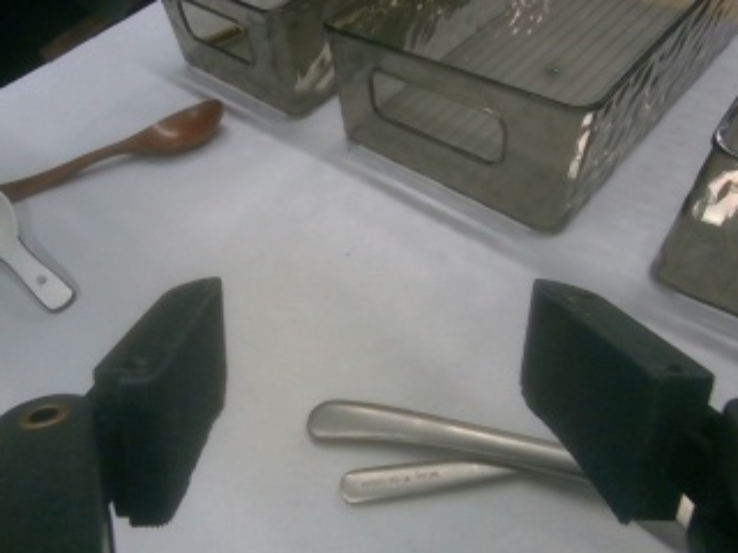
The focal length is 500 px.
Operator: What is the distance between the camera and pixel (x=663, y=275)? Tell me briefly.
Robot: The camera depth at pixel (x=663, y=275) is 23.5cm.
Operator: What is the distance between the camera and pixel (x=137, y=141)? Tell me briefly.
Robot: The camera depth at pixel (x=137, y=141) is 33.5cm.
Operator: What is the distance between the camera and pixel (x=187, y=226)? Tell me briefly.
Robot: The camera depth at pixel (x=187, y=226) is 29.6cm.
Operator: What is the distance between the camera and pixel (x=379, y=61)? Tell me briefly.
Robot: The camera depth at pixel (x=379, y=61) is 25.5cm.
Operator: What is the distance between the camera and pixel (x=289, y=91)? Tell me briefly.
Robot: The camera depth at pixel (x=289, y=91) is 33.1cm.
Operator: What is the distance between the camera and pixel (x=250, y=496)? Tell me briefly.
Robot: The camera depth at pixel (x=250, y=496) is 19.9cm.
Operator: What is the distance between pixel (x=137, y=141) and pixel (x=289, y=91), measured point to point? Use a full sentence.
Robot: The direct distance between pixel (x=137, y=141) and pixel (x=289, y=91) works out to 11.2cm.
